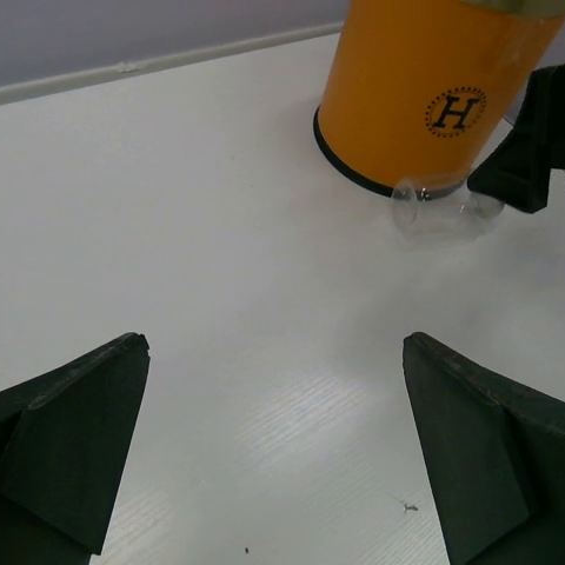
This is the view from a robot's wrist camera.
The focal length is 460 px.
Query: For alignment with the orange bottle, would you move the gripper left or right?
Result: right
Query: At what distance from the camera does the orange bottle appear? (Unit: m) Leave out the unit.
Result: 0.457
